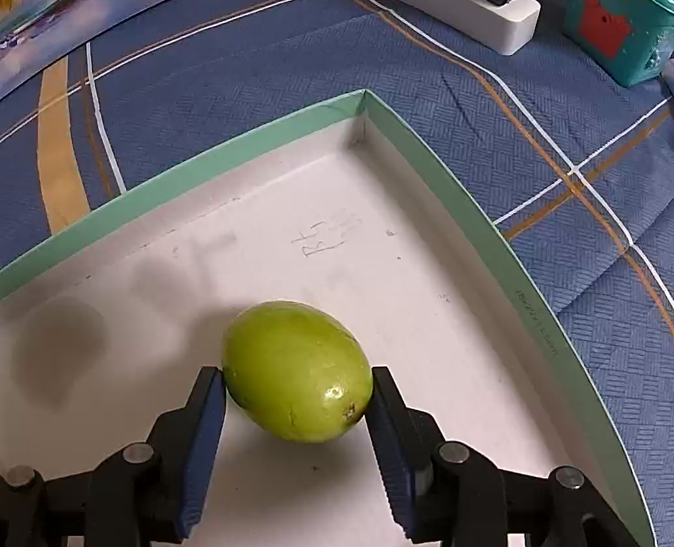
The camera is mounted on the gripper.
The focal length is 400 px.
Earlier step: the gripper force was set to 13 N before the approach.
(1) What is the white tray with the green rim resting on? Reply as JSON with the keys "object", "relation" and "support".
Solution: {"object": "white tray with green rim", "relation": "on", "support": "blue patterned cloth"}
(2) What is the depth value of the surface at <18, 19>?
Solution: roughly 194 millimeters
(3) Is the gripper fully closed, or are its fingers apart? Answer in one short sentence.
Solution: The gripper's fingers are apart, with a green fruit between them.
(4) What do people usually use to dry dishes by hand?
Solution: A dish towel
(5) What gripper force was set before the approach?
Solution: 13 N
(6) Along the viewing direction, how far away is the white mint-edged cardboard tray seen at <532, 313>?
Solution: roughly 126 millimeters
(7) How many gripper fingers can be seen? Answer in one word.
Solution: Two
